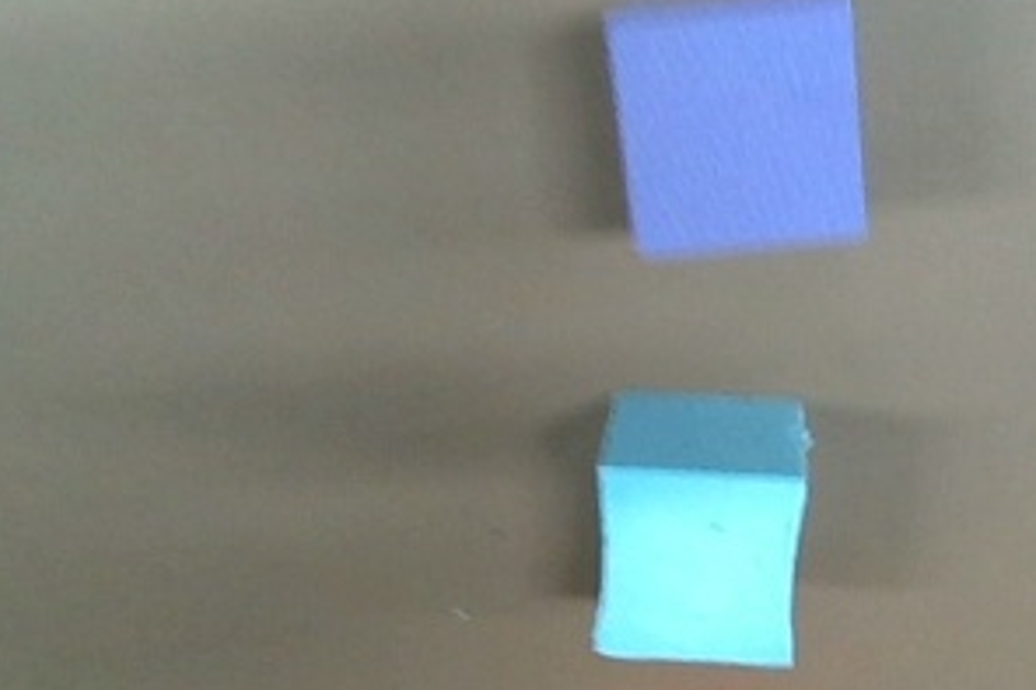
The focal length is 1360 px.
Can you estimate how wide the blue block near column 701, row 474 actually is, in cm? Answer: I'd estimate 5.7 cm.
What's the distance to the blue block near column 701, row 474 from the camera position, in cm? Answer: It's roughly 39.6 cm from the lens.
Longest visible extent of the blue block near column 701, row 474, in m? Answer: around 0.083 m
